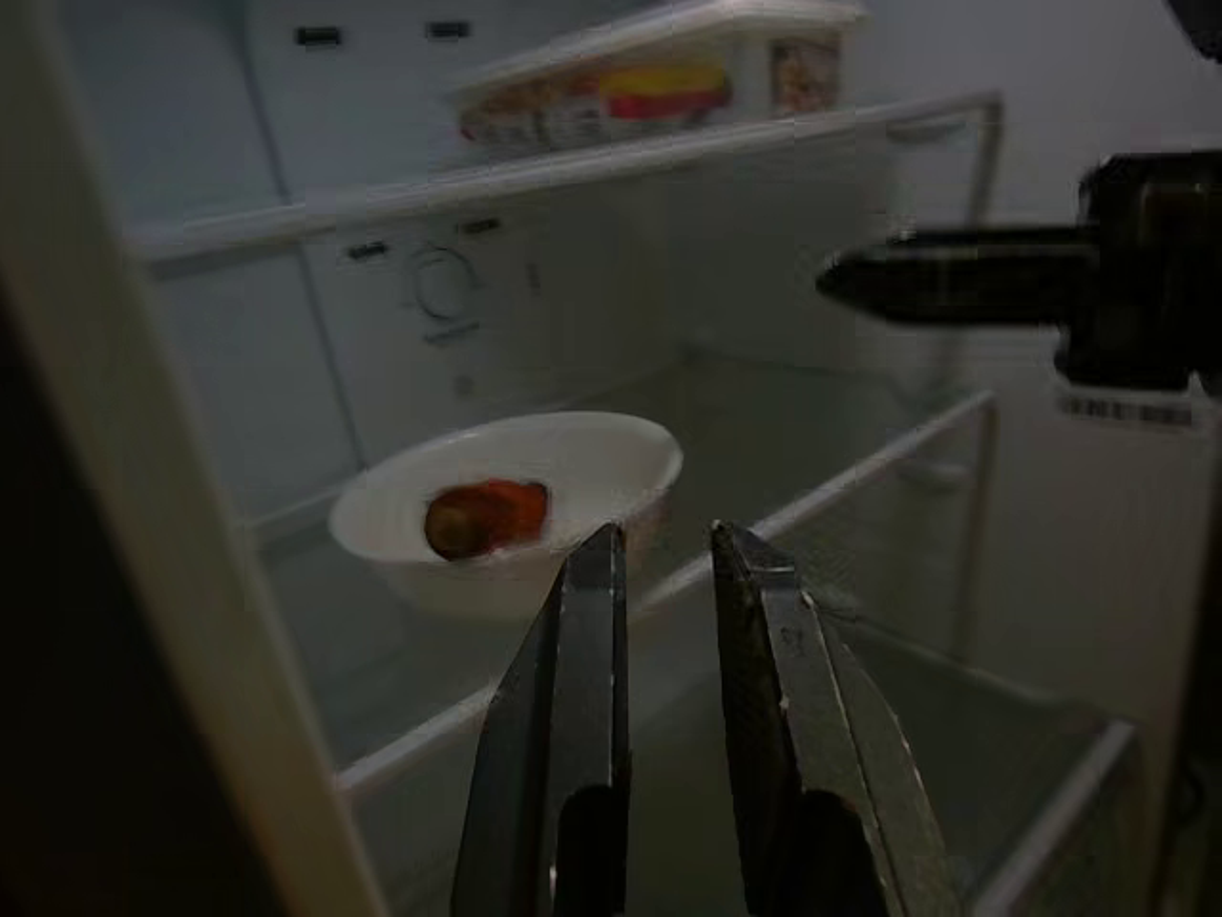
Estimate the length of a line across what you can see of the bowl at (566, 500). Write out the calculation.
Physical span ≈ 13.9 cm
Edge pixels: (369, 564), (680, 465)
Span in the image = √((680 - 369)² + (564 - 465)²) = 326 px
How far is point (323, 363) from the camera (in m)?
0.514
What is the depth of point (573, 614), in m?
0.086
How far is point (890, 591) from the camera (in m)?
0.623
